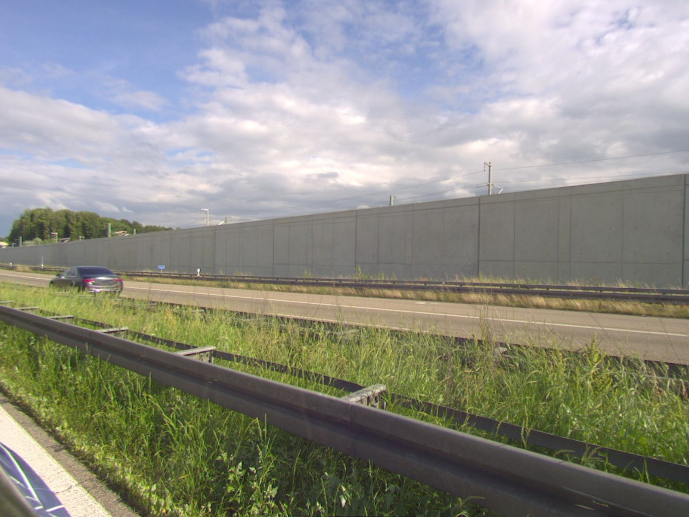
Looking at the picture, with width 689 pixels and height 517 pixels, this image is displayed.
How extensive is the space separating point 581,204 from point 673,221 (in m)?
4.03

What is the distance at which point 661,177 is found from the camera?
19.6 m

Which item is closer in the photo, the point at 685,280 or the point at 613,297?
the point at 613,297

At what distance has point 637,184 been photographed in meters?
20.2

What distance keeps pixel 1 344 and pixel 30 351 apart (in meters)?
1.25

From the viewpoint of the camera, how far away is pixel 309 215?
36.1m

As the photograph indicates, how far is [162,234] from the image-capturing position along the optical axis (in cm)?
5439

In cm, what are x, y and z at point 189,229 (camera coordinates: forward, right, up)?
(4978, -1761, 322)

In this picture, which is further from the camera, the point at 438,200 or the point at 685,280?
the point at 438,200

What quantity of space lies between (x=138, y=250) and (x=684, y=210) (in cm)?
5907

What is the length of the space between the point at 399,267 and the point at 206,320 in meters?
24.0

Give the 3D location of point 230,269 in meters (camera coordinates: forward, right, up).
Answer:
(44.03, -11.54, -1.14)

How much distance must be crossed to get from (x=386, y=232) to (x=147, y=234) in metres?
39.4

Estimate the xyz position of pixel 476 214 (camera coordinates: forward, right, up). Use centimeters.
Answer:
(2589, 804, 258)

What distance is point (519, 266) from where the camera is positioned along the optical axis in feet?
79.0

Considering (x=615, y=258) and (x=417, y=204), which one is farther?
(x=417, y=204)

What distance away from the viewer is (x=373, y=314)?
1453 centimetres

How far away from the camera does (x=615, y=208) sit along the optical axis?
20.9m

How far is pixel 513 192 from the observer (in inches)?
963

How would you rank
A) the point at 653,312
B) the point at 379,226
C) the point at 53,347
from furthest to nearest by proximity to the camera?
the point at 379,226 → the point at 653,312 → the point at 53,347

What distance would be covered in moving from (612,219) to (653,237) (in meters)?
1.93

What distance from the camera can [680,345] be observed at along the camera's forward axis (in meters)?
8.33

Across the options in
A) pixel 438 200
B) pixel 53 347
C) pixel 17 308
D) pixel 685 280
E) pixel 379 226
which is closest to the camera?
pixel 53 347
